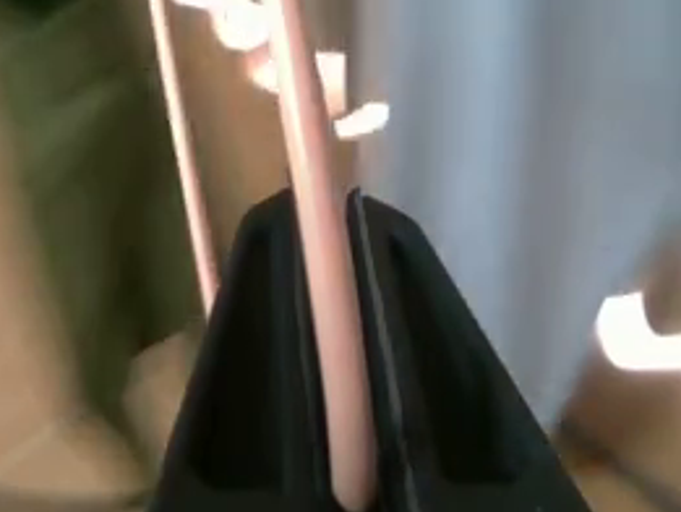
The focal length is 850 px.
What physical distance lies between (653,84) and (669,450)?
0.801 meters

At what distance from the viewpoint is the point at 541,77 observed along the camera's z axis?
52.7 cm

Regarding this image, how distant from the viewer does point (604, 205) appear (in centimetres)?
64.3

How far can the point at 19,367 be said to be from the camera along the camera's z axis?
129.3cm

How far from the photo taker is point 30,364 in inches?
51.10

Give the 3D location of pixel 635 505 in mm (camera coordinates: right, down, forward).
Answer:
(393, 335, 1174)

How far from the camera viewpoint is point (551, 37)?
505mm

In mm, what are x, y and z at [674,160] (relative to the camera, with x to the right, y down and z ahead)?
(232, -66, 615)

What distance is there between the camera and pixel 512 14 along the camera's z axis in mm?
485

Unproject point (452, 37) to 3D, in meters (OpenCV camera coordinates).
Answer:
(0.066, -0.130, 0.514)

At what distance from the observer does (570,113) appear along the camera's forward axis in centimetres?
56.0

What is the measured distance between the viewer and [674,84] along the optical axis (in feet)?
1.811

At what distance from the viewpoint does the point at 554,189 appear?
616 mm
